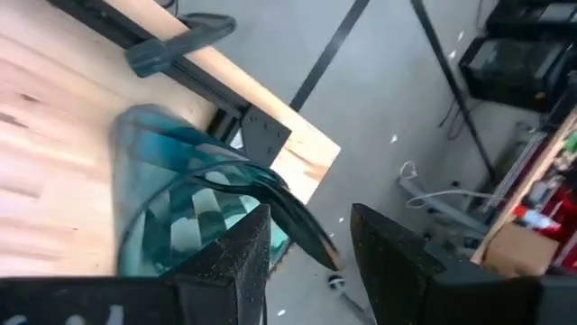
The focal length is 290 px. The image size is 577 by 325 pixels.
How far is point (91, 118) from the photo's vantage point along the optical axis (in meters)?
0.23

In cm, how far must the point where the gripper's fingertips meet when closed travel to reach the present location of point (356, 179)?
183.4

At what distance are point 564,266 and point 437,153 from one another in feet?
4.47

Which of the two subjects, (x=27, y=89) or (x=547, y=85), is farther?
(x=547, y=85)

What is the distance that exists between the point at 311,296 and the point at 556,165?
1.82 m

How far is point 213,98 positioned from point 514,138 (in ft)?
13.04

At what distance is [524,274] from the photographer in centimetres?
151.6

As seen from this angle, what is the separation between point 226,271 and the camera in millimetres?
61

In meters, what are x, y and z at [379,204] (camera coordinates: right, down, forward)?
(0.689, 0.298, 2.168)

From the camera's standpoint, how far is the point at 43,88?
206 mm

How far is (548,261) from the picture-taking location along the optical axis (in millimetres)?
1470

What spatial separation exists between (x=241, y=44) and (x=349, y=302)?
211.6 centimetres

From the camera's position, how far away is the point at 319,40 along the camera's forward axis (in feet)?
4.33

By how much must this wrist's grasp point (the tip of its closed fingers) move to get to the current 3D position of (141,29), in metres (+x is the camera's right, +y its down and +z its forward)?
(-0.114, -0.115, 0.099)

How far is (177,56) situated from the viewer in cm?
21.4

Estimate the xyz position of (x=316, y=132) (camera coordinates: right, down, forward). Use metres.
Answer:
(0.040, -0.041, 0.379)

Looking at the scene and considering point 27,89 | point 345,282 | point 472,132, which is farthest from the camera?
point 472,132

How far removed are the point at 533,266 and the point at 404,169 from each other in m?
0.93

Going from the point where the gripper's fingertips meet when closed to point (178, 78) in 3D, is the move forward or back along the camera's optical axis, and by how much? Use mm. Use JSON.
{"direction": "forward", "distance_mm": 129}

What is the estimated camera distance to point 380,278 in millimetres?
78

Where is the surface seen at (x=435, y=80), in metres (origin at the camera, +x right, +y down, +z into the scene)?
(1.003, -0.557, 1.949)

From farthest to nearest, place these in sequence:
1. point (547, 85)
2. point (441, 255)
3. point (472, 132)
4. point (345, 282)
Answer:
point (472, 132), point (345, 282), point (547, 85), point (441, 255)

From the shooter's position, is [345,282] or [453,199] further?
[453,199]

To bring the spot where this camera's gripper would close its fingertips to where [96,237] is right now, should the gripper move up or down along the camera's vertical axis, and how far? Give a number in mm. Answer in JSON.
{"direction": "down", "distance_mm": 49}

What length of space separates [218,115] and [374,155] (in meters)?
1.74

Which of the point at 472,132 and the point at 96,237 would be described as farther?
the point at 472,132

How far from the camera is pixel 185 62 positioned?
9.15 inches
